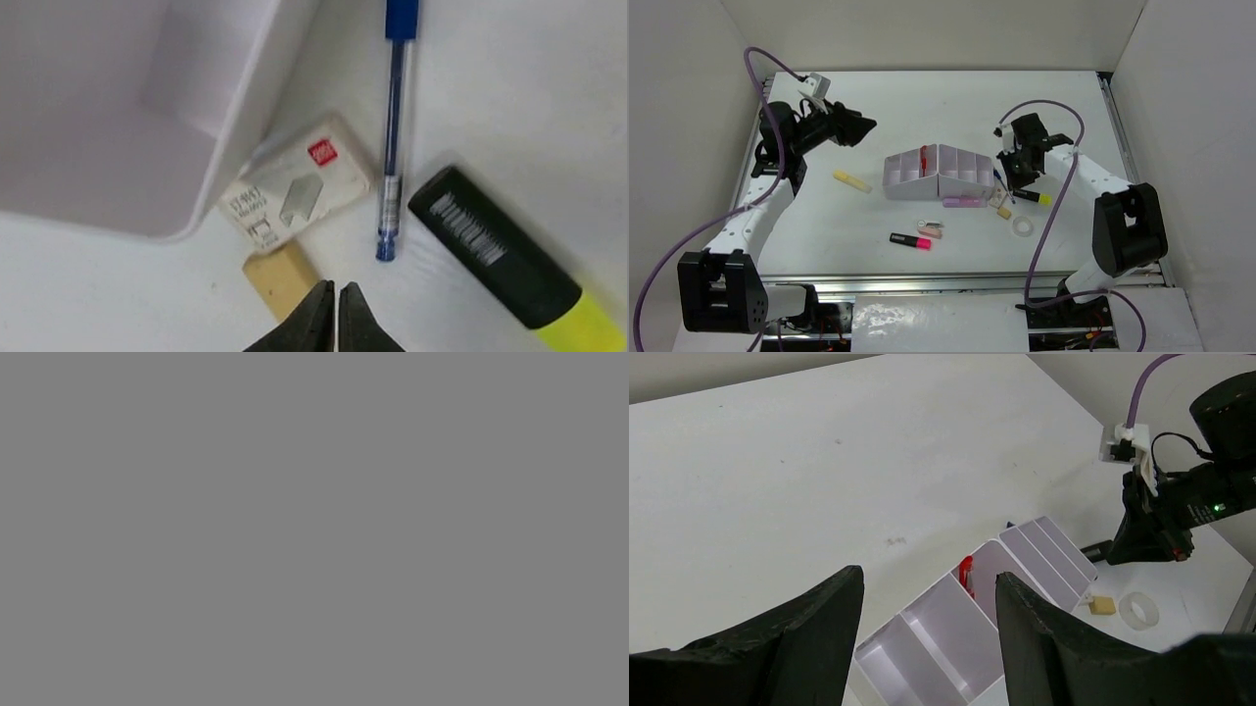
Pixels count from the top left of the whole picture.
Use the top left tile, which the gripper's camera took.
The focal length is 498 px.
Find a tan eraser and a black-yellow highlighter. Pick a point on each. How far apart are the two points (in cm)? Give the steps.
Tan eraser: pixel (280, 279), depth ≈ 20.2 cm
Black-yellow highlighter: pixel (510, 264), depth ≈ 18.7 cm
Difference in the image plane ≈ 8.9 cm
Depth difference = 20.2 − 18.7 = 1.5 cm
Total distance = √(difference in the image plane² + depth difference²) = √(8.9² + 1.5²) = 9.0 cm
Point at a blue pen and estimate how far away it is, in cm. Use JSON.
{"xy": [396, 119], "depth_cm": 17.5}
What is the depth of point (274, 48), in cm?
11.9
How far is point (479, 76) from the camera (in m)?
0.170
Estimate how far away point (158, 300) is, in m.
0.229
